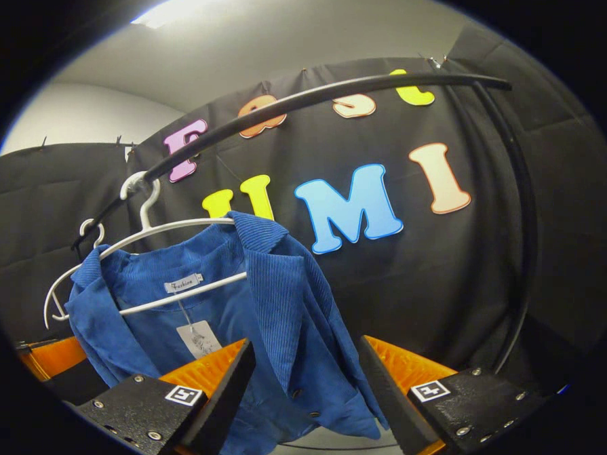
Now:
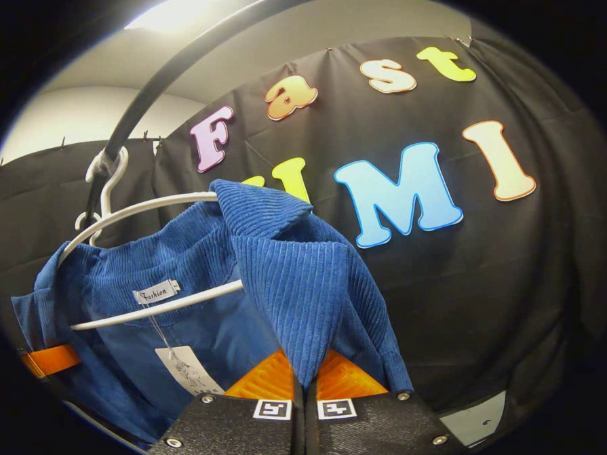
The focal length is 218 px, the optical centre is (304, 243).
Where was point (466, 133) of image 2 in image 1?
[412, 155]
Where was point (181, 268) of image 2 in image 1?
[204, 266]
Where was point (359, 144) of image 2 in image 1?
[318, 164]
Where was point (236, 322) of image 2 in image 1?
[238, 301]
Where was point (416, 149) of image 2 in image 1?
[366, 170]
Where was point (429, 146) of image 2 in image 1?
[377, 167]
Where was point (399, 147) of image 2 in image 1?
[352, 168]
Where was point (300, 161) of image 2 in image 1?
[266, 177]
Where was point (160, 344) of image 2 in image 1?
[181, 323]
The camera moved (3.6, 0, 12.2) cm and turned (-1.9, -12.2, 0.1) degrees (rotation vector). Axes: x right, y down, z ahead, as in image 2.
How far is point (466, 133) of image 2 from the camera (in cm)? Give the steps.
Same point in image 1: (412, 155)
Lens distortion: too large to triangulate
Depth by eye ≈ 48.2 cm
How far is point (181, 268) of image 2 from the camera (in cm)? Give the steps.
Same point in image 1: (204, 266)
Lens distortion: too large to triangulate
Depth by eye ≈ 18.0 cm
